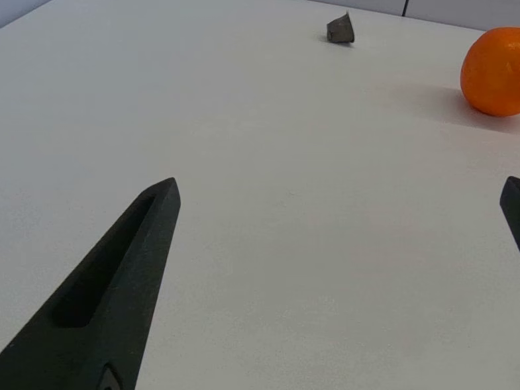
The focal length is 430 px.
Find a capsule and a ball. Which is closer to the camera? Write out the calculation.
Capsule: at (341, 29), depth ≈ 47.3 cm
Ball: at (506, 71), depth ≈ 35.3 cm
Comparison: 35.3 < 47.3
Answer: ball
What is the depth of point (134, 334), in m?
0.09
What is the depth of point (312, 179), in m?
0.29
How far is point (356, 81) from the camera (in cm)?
41.7
